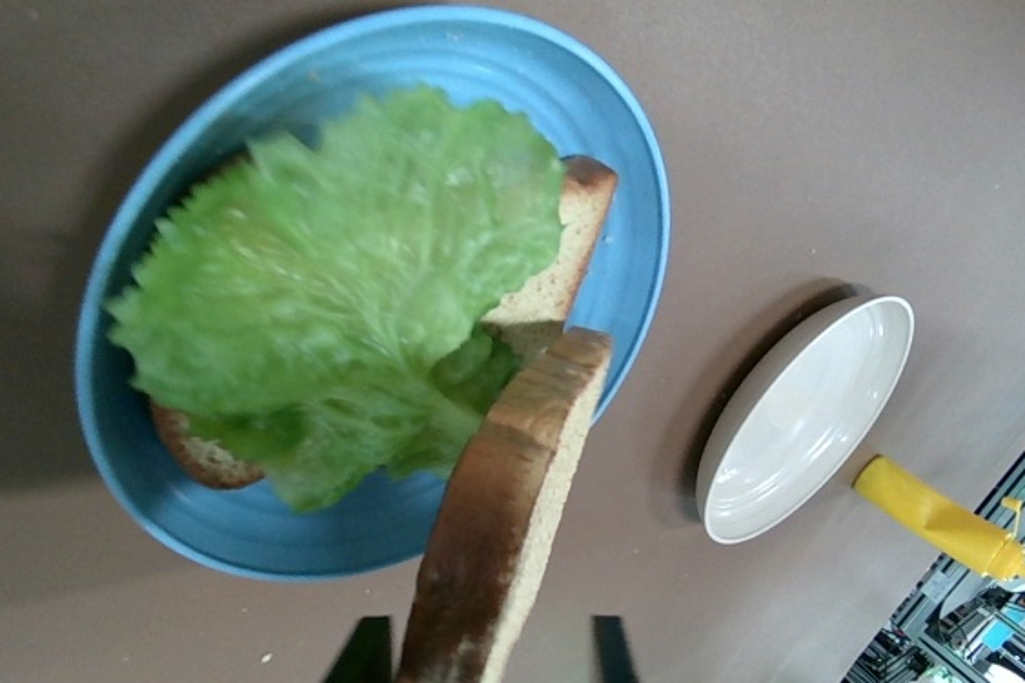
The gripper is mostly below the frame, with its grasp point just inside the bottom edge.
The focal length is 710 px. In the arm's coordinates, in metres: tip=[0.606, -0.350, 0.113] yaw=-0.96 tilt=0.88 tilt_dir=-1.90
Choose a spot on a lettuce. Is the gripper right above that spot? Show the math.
Lettuce: at (301, 306)
Spot straight below the gripper: (491, 653)
Gap right in the picture: about -0.001 m
Gap up in the picture: about 0.057 m
Picture right, in the arm's axes = (cos(yaw), sin(yaw)) = (cos(-0.96), sin(-0.96)) = (0.574, -0.819)
Picture up, in the arm's axes = (-sin(yaw), cos(yaw)) = (0.819, 0.574)
Move = gap right * picture right + gap up * picture up = -0.001 * (0.574, -0.819) + 0.057 * (0.819, 0.574) = (0.046, 0.034) m
Target = tip + move = (0.606, -0.350) + (0.046, 0.034) = (0.652, -0.316) m
Distance to move = sqrt(0.046^2 + 0.034^2) = 0.057 m
Lined up (within 0.02 m)? 0.057 >= 0.02, so no
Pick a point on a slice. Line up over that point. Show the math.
Slice: at (487, 552)
Spot straight below the gripper: (491, 653)
Gap right in the picture: about 0.000 m
Gap up in the picture: about 0.046 m
Picture right, in the arm's axes = (cos(yaw), sin(yaw)) = (cos(-0.96), sin(-0.96)) = (0.574, -0.819)
Picture up, in the arm's axes = (-sin(yaw), cos(yaw)) = (0.819, 0.574)
Move = gap right * picture right + gap up * picture up = 0.000 * (0.574, -0.819) + 0.046 * (0.819, 0.574) = (0.038, 0.026) m
Target = tip + move = (0.606, -0.350) + (0.038, 0.026) = (0.644, -0.324) m
Distance to move = sqrt(0.038^2 + 0.026^2) = 0.046 m
Lined up before moving (within 0.02 m)? 0.046 >= 0.02, so no
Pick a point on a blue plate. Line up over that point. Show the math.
Blue plate: at (476, 51)
Spot straight below the gripper: (491, 653)
Gap right in the picture: about 0.072 m, ignoring height (the point only appears left of the landing spot because of the viewpoint)
Gap up in the picture: about 0.091 m
Picture right, in the arm's axes = (cos(yaw), sin(yaw)) = (cos(-0.96), sin(-0.96)) = (0.574, -0.819)
Picture up, in the arm's axes = (-sin(yaw), cos(yaw)) = (0.819, 0.574)
Move = gap right * picture right + gap up * picture up = 0.072 * (0.574, -0.819) + 0.091 * (0.819, 0.574) = (0.116, -0.007) m
Target = tip + move = (0.606, -0.350) + (0.116, -0.007) = (0.722, -0.357) m
Distance to move = sqrt(0.116^2 + (-0.007)^2) = 0.116 m
Lined up before moving (within 0.02 m)? 0.116 >= 0.02, so no
